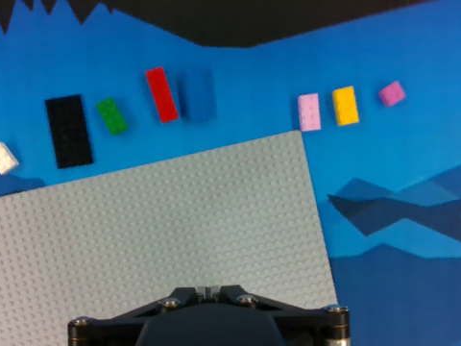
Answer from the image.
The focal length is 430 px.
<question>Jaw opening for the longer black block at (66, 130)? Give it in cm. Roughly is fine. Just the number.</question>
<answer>3</answer>
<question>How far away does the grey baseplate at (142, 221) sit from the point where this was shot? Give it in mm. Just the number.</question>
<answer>404</answer>
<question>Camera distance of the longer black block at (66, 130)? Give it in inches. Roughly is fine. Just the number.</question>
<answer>16</answer>
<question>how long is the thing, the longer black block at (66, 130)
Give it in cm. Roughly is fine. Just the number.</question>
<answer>6</answer>
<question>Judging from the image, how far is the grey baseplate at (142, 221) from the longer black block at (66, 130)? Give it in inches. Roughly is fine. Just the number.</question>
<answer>4</answer>
